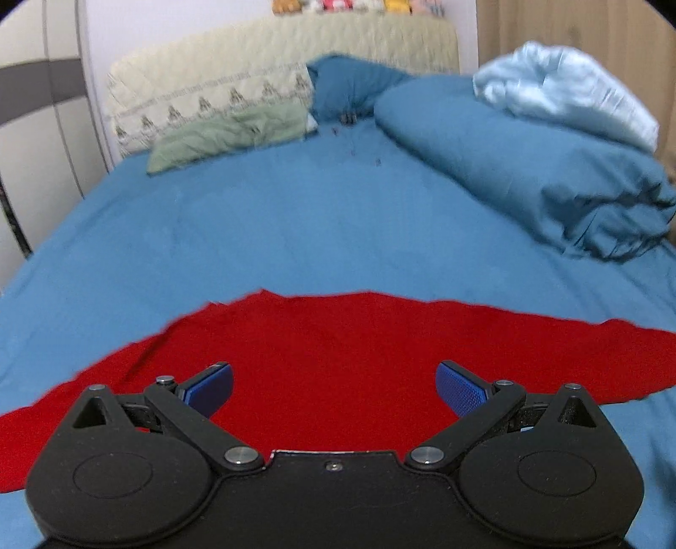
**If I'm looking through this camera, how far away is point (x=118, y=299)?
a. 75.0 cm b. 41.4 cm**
b

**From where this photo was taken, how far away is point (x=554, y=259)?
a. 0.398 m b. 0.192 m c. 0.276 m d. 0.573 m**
a

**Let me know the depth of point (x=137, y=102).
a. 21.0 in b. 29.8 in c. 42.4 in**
c

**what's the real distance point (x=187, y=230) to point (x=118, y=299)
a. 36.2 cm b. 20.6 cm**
b

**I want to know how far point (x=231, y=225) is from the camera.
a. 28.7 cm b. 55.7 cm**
b

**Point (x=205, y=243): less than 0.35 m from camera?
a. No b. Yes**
a

